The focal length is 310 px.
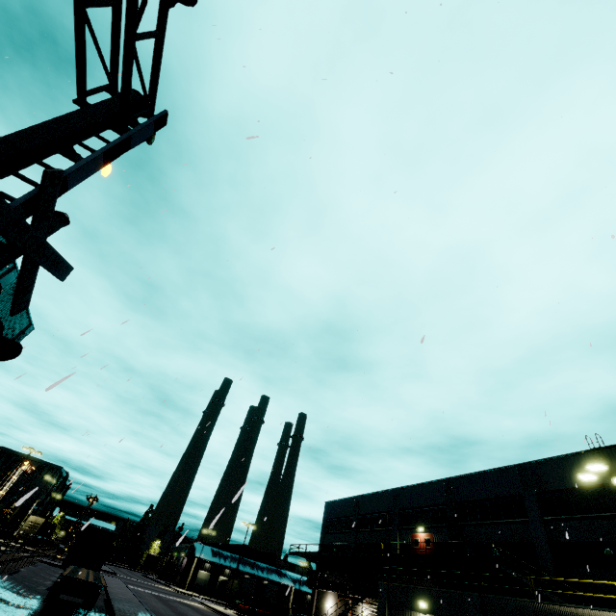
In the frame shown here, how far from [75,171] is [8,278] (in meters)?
25.2

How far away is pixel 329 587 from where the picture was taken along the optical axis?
37.7m

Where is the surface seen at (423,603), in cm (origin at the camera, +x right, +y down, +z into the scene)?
(760, 1932, 2017)

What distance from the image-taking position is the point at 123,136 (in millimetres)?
4371

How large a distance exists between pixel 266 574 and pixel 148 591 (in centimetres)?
4012

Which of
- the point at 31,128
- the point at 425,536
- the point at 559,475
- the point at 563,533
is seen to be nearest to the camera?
the point at 31,128

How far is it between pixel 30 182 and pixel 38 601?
24548 mm

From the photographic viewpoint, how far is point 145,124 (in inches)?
185

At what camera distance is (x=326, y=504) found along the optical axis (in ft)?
159

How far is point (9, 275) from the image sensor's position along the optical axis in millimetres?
21328

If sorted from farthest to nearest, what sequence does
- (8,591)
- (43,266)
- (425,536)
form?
(425,536) > (8,591) > (43,266)

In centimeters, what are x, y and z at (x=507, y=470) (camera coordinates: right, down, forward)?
(1787, 1451, 2756)

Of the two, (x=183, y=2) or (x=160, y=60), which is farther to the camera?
(x=160, y=60)

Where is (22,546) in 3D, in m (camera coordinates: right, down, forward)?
(-47.66, 39.78, 51.44)

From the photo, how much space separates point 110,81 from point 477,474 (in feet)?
123

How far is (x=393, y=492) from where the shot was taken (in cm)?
3772

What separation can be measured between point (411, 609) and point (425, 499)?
13.9 m

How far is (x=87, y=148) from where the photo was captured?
581 centimetres

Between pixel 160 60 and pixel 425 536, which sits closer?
pixel 160 60

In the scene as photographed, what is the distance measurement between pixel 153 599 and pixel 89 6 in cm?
4746

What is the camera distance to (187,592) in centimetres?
5784

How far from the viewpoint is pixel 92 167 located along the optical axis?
13.2ft

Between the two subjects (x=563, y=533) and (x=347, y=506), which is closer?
(x=563, y=533)
